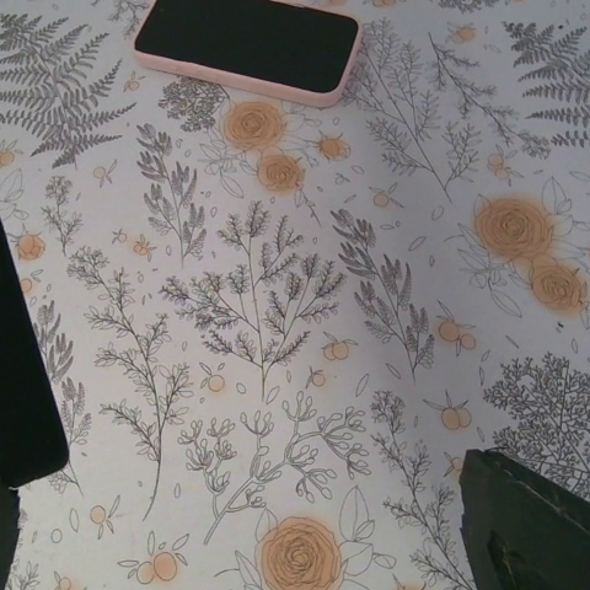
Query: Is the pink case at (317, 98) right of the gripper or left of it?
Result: Easy: right.
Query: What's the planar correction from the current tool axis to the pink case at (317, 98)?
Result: It's 4.7 centimeters right and 4.3 centimeters up in the gripper's frame.
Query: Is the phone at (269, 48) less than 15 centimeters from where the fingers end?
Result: no
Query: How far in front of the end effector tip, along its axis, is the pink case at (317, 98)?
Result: Approximately 29.7 centimeters.
